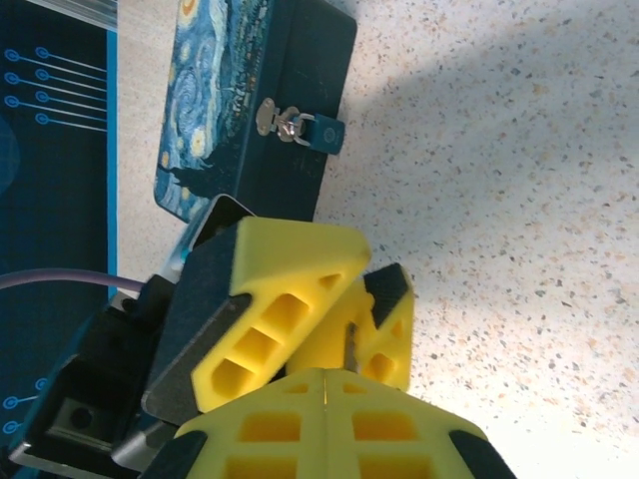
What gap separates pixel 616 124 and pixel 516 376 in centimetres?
12.7

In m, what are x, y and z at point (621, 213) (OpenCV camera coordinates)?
(0.131, -0.013, 0.168)

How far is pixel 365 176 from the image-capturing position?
0.883 ft

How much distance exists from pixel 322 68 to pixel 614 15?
15.9 centimetres

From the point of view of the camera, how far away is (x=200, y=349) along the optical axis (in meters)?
0.097

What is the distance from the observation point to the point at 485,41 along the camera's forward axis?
211 mm

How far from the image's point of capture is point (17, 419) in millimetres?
594

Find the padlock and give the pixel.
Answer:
(321, 132)

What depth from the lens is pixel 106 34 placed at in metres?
0.711

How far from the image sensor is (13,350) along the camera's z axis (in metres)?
0.594

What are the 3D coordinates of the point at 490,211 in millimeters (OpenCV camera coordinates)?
(91, -17, 208)

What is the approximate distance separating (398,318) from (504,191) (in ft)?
0.397

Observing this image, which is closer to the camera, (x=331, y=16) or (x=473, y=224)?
(x=473, y=224)

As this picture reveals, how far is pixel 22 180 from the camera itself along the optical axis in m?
0.614

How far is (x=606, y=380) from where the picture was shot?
0.561 ft

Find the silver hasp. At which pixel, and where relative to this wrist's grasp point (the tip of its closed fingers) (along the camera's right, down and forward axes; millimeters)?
(270, 120), offset (-33, -112, 153)

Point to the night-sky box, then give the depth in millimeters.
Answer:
[230,110], 253 millimeters

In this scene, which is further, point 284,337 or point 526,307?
point 526,307

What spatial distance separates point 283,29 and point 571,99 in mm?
162

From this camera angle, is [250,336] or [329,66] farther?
[329,66]
